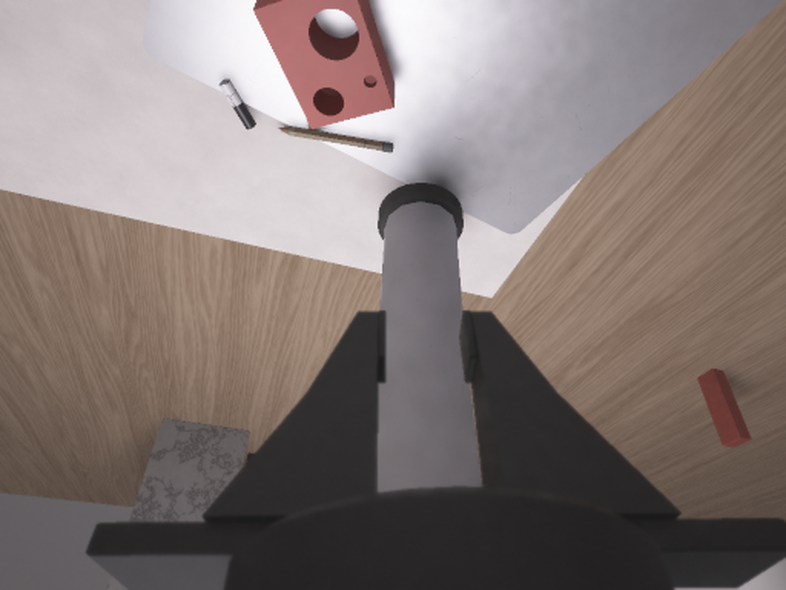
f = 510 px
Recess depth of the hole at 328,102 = 3.0 centimetres
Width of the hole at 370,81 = 1.0 centimetres
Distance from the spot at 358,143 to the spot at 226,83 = 12.1 centimetres
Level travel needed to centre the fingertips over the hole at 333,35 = 8.1 centimetres
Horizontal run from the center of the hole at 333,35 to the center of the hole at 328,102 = 5.3 centimetres
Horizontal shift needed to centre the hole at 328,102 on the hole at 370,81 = 3.8 centimetres
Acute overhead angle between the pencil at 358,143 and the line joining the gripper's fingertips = 10 deg
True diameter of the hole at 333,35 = 3.6 centimetres
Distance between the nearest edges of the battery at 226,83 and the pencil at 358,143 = 1.8 centimetres
